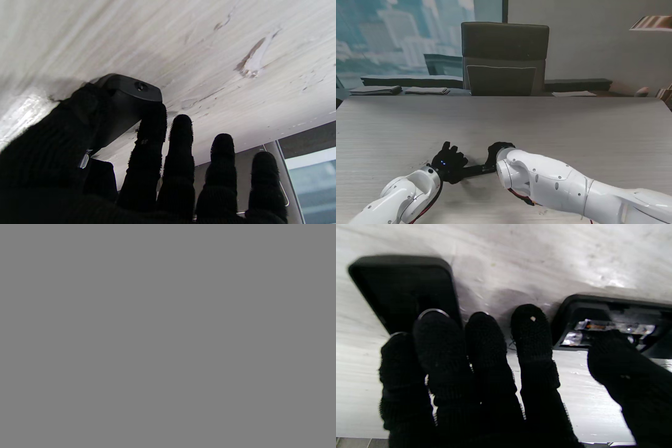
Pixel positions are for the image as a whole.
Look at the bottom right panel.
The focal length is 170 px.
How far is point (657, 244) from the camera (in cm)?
6.6
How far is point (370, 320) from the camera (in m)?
0.09
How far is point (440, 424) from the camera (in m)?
0.06
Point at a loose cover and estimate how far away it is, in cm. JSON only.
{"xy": [404, 286], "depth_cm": 6.3}
